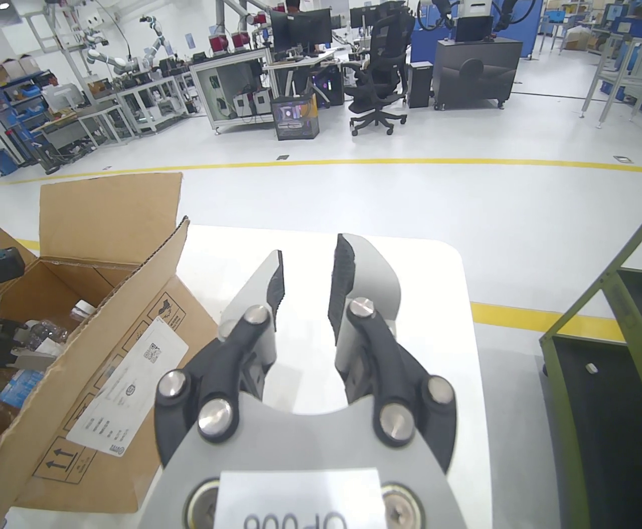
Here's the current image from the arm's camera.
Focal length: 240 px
Query: Report the depth value at the spot at 545,378. (Unit: centimetres) Leave out the unit.
Result: 72.8
Query: Please report the distance between the lens and the spot at 495,395. (Unit: centimetres) Leave out the unit.
Result: 72.7
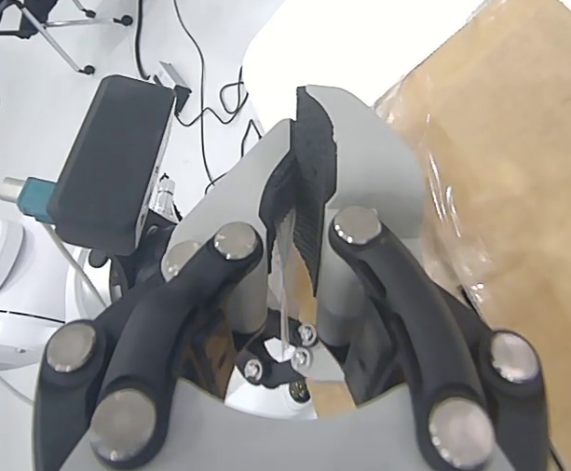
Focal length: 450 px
Query: Report the depth value at the spot at 89,136. (Unit: centimetres) Leave out the unit.
Result: 16.8
Query: Please report the distance between the lens and the spot at 137,60. (Unit: centimetres) Leave out the unit.
Result: 210.8
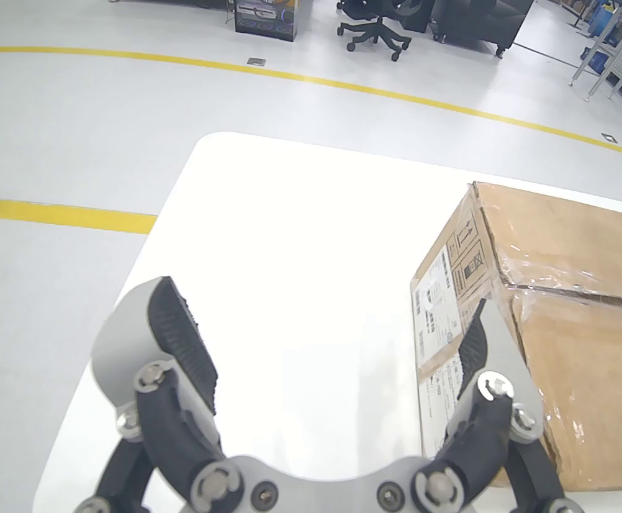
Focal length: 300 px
Query: Report the depth value at the box at 595,353. (Unit: centimetres) Leave out the unit.
Result: 17.2
Query: Please report the distance between the lens and the spot at 413,21. (Unit: centimetres) Leave out the unit.
Result: 316.2
